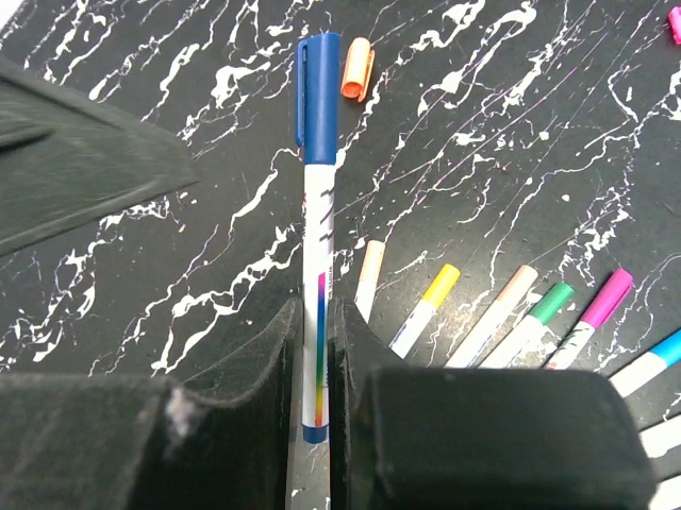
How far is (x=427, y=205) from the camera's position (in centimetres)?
30.5

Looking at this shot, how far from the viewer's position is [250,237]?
0.326 meters

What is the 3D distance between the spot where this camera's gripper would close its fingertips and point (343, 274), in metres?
0.158

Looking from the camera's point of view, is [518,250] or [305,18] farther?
[305,18]

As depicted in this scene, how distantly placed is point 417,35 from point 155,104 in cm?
23.1

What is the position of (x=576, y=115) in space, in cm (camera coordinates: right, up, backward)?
(16.8, 10.3, -29.7)

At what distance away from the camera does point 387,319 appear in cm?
29.5

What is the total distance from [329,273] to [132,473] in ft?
0.376

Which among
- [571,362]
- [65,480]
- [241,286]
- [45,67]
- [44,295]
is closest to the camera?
[65,480]

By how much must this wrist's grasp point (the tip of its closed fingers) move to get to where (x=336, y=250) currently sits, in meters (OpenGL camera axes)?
(0.005, 0.023, -0.162)

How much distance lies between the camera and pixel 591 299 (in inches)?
10.72

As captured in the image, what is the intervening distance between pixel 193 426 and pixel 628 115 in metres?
0.352

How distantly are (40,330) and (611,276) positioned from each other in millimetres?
435

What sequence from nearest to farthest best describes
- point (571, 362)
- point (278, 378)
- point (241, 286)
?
point (278, 378)
point (571, 362)
point (241, 286)

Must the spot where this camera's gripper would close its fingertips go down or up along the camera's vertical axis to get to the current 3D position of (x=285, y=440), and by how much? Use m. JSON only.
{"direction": "down", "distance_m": 0.017}

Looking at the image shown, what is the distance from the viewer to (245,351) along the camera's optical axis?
9.4 centimetres

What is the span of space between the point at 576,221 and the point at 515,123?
0.083m

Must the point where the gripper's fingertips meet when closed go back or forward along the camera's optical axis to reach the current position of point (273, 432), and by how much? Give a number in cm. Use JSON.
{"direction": "back", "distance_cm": 8.8}

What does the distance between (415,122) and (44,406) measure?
0.319 meters

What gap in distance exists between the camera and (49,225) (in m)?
0.103

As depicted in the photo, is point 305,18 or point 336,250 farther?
point 305,18

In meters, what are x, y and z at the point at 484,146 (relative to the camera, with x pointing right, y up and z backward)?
(0.105, 0.083, -0.305)

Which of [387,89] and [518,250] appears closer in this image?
[518,250]

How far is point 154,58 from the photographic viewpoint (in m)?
0.377

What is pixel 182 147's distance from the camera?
0.379 ft

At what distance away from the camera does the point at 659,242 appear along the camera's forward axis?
0.889ft

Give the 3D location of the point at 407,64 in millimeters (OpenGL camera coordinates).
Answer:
(52, 154, -329)
